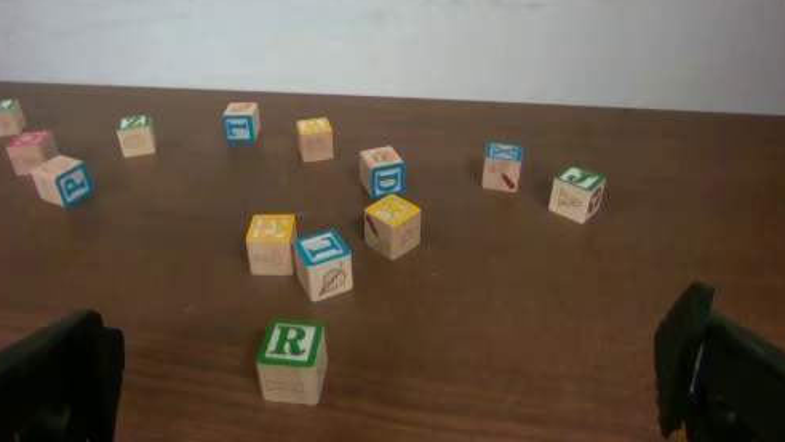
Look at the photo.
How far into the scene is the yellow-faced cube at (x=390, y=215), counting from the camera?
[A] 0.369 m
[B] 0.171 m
A
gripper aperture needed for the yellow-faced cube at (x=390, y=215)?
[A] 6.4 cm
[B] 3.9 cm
B
